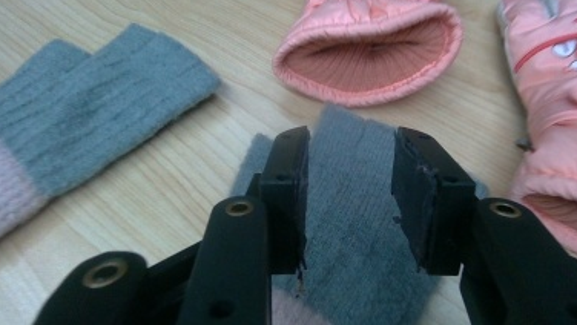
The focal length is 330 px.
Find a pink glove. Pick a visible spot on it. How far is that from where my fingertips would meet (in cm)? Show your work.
Where the fingertips would meet: at (345, 160), depth ≈ 11.2 cm
Pink glove: at (375, 49), depth ≈ 18.4 cm
Forward = object depth − fingertip depth = 18.4 − 11.2 = 7.2 cm
Right of the fingertips ≈ 2.2 cm
Down from the fingertips ≈ -5.7 cm
Distance = √(forward² + right² + down²) = √(7.2² + 2.2² + (-5.7)²) = 9.4 cm
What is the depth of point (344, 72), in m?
0.187
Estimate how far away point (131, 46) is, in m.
0.212
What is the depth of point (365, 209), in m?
0.155
